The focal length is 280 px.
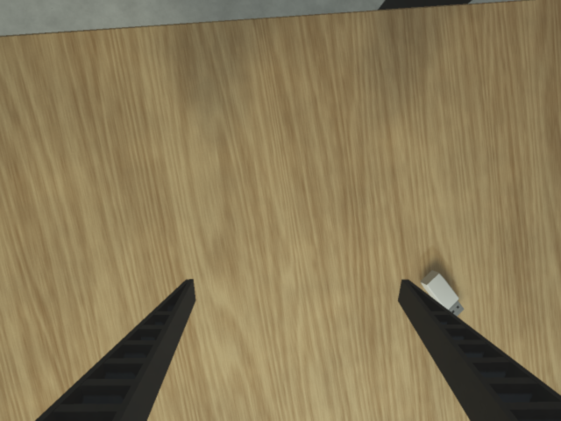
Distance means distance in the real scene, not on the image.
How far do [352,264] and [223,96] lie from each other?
0.499 ft

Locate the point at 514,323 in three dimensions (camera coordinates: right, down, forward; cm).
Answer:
(20.1, 9.7, 23.8)

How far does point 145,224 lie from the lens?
0.603 feet

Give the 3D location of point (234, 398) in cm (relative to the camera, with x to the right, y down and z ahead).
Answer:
(-3.3, 13.6, 20.1)

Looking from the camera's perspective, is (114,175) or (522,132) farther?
(522,132)

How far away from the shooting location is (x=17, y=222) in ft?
0.562

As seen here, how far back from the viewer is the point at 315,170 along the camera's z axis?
20.1 cm

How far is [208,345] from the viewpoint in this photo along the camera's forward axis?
0.641 ft

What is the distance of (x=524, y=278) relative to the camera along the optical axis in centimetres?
23.7

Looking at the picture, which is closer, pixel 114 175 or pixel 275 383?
pixel 114 175

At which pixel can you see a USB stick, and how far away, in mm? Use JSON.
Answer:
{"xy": [442, 292], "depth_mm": 214}

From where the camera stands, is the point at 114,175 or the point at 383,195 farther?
the point at 383,195

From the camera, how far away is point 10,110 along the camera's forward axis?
0.167 metres

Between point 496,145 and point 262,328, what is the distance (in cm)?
23.5

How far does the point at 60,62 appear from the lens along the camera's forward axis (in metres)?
0.170

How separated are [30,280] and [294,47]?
230mm

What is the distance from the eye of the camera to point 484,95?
0.722 ft

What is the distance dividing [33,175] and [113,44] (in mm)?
96
